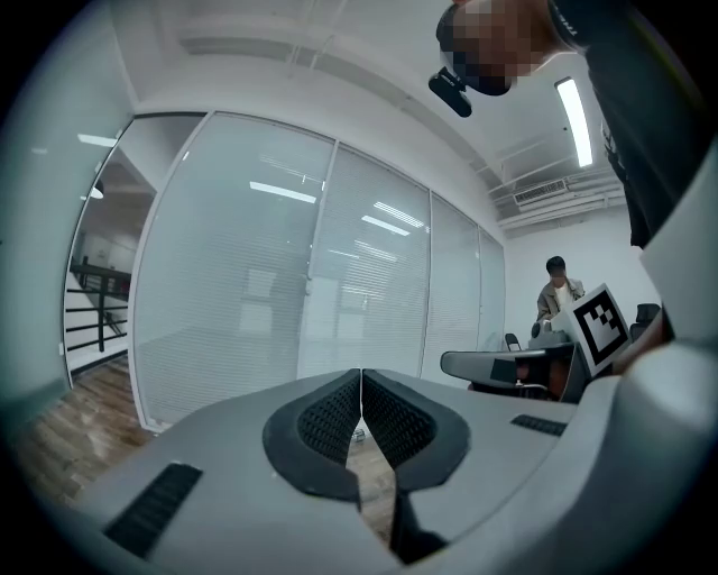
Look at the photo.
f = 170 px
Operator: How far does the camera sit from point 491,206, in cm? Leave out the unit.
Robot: 270.6
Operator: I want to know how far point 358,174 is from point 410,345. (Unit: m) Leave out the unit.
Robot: 1.563
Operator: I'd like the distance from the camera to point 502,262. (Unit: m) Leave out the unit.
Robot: 2.649
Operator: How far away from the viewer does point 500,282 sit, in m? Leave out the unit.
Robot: 2.536
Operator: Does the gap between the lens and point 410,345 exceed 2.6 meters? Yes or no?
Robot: no
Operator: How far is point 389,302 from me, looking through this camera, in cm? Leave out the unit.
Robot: 134.6
